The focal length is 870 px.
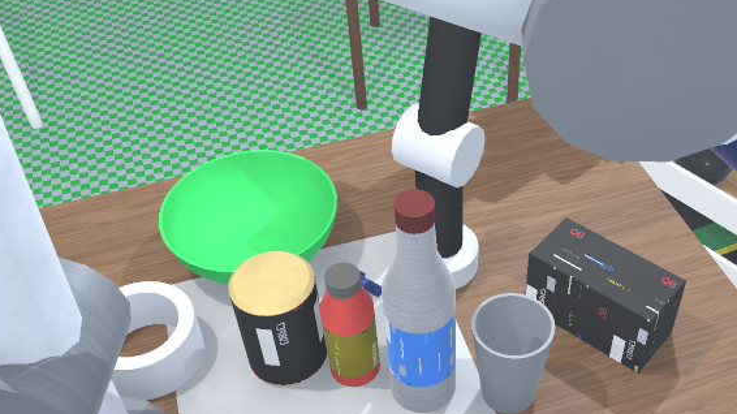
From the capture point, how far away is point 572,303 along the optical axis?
31.41 inches

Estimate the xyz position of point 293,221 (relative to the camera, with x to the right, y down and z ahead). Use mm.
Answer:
(-81, 17, 957)

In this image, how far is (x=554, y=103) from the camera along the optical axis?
344 millimetres

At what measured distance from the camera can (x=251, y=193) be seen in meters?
0.974

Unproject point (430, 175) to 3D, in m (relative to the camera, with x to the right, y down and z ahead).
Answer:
(0.056, -0.029, 0.781)

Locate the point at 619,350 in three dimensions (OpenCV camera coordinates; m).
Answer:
(0.232, 0.133, 0.786)

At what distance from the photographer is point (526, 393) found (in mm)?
743

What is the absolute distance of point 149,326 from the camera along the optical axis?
87.4cm

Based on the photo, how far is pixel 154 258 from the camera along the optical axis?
0.942m

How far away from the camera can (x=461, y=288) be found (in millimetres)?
878

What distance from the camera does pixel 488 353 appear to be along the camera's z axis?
2.301ft

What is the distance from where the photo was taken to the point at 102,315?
63.1 cm
